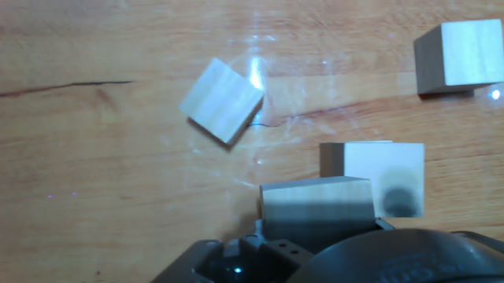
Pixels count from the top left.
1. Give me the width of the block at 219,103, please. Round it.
~2in
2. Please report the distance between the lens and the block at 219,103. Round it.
~13in
